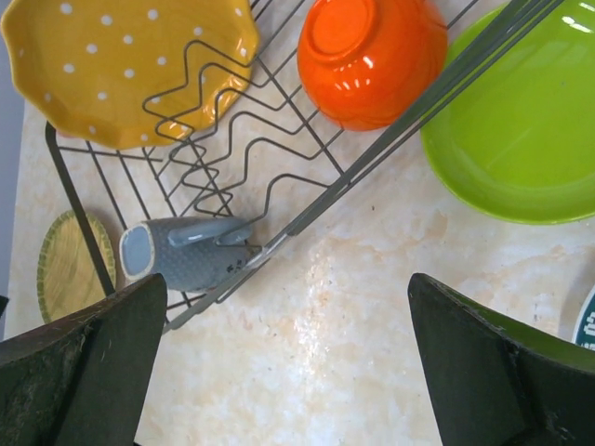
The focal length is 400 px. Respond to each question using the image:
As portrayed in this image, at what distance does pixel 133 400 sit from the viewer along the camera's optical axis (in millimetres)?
117

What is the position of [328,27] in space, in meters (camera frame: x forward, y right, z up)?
(0.265, 0.021, 0.129)

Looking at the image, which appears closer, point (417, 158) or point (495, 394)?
point (495, 394)

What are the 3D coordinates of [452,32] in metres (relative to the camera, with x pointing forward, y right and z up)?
(0.300, 0.116, 0.143)

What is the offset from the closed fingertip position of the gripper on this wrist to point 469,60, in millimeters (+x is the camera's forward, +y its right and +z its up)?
(49, 89, 102)

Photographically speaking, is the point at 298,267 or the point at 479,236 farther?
the point at 298,267

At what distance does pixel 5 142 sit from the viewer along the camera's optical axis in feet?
2.264

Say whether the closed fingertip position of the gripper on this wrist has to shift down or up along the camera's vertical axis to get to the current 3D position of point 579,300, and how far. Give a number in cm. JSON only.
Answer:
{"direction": "down", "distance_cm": 2.8}

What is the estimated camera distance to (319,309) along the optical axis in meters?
0.348

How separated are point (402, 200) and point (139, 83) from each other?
24.6 centimetres

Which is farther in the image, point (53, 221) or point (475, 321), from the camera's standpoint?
point (53, 221)

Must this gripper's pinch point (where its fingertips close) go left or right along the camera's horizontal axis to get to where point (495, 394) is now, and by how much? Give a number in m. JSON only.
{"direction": "right", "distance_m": 0.046}

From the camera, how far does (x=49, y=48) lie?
296mm

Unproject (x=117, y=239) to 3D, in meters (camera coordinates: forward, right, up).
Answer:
(0.503, -0.226, -0.020)

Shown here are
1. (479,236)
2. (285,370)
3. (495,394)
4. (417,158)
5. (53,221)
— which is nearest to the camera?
(495,394)

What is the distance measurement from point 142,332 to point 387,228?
0.759 feet

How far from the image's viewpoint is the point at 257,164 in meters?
0.392

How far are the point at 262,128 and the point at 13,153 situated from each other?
56.0 centimetres

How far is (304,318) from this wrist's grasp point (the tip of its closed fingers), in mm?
216

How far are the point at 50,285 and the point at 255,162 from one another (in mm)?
369

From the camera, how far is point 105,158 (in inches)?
20.83

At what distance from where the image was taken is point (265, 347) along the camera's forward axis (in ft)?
1.233

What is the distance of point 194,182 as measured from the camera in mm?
436

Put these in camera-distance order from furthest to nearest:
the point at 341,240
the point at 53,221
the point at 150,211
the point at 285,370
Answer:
the point at 53,221
the point at 150,211
the point at 285,370
the point at 341,240

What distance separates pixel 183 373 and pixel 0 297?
229mm

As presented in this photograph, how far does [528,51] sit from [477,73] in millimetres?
35

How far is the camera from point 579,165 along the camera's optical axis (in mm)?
249
